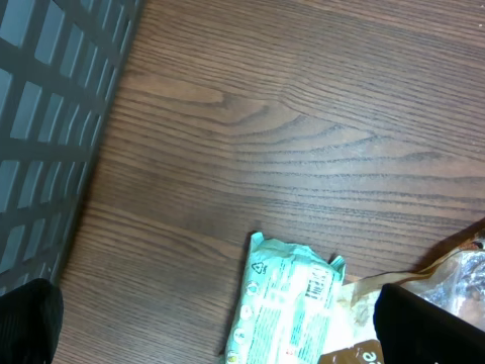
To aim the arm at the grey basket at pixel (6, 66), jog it 3.2 in to the left and 2.2 in up.
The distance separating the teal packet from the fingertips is 7.1 in.
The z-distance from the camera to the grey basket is 5.1 in.
